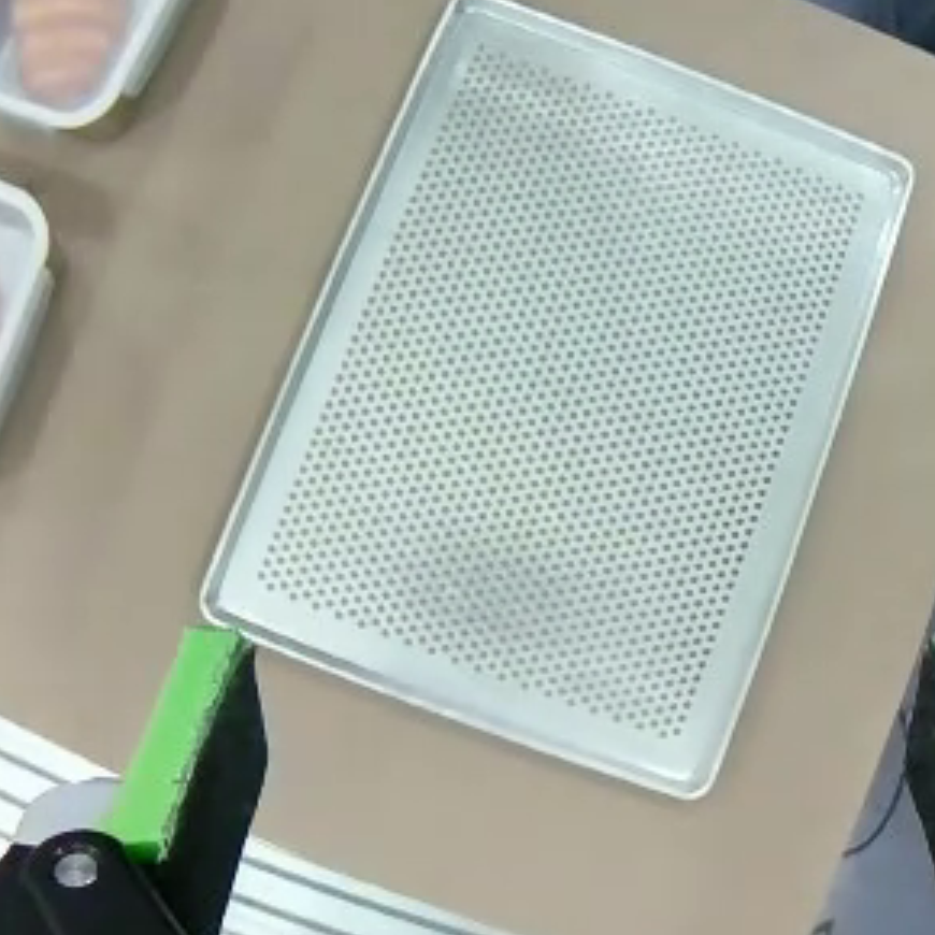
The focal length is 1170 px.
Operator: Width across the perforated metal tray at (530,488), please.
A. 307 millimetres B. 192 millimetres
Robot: A
